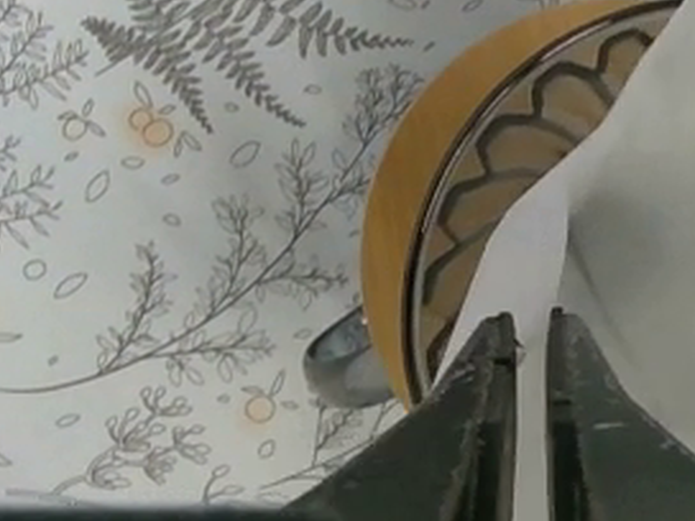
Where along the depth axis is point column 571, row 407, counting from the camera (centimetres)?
approx. 10.5 centimetres

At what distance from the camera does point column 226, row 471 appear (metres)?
approx. 0.340 metres

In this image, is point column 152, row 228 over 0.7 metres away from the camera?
no

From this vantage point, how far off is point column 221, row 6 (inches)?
approx. 12.6 inches

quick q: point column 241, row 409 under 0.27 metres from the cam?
no

